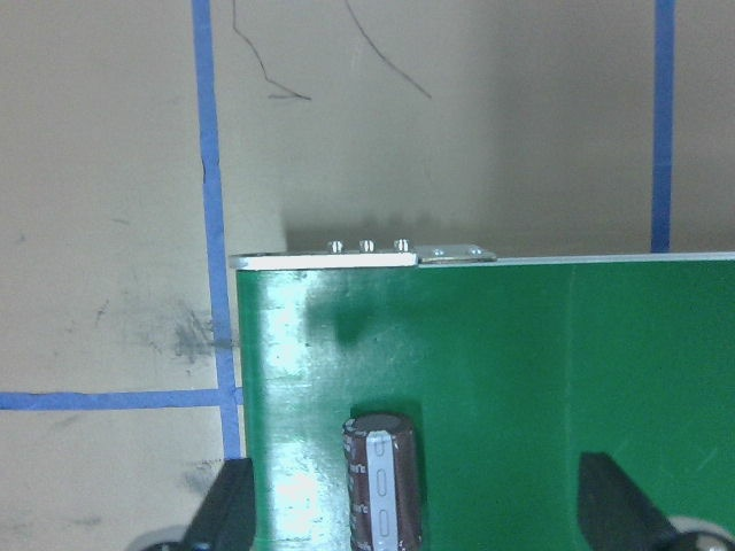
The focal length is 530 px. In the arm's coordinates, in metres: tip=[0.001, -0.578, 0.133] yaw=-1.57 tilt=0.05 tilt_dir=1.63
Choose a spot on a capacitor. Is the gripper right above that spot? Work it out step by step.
Capacitor: pixel (384, 490)
Going straight down, the gripper lands at: (407, 389)
Error right in the picture ≈ -0.011 m
Error up in the picture ≈ -0.043 m
Picture right, in the arm's axes = (cos(yaw), sin(yaw)) = (cos(-1.57), sin(-1.57)) = (0.001, -1.000)
Picture up, in the arm's axes = (-sin(yaw), cos(yaw)) = (1.000, 0.001)
Move = error right × picture right + error up × picture up = -0.011 × (0.001, -1.000) + (-0.043) × (1.000, 0.001) = (-0.043, 0.011) m
New position = tip + move = (0.001, -0.578) + (-0.043, 0.011) = (-0.042, -0.567) m
Length of the move = √((-0.043)² + 0.011²) = 0.044 m
Lined up (within 0.02 m)? 0.044 ≥ 0.02, so no
